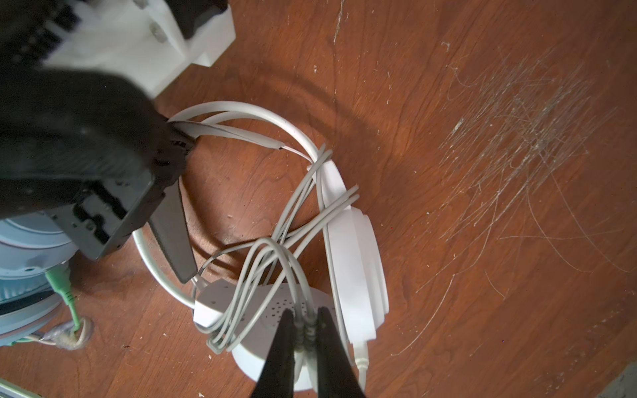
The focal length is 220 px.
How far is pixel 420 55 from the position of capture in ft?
0.652

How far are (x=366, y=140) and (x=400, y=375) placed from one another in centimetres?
26.7

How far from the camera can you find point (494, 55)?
199 mm

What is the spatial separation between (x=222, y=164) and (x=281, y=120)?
81 mm

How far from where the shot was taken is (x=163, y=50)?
0.343 feet

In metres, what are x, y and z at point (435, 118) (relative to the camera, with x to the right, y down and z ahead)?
(0.122, -0.066, 0.210)

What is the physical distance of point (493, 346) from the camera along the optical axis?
10.31 inches

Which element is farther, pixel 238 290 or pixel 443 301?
pixel 443 301

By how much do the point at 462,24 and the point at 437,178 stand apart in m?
0.127

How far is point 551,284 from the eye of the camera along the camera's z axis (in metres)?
0.246

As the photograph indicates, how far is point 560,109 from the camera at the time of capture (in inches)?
8.21

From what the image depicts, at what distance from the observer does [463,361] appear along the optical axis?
0.873 feet

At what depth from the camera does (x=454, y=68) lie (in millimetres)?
201

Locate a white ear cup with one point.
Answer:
[262,338]

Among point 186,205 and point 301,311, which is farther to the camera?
point 186,205

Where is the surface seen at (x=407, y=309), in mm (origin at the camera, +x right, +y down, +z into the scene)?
(116, 122, 252)

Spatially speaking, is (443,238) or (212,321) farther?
(443,238)
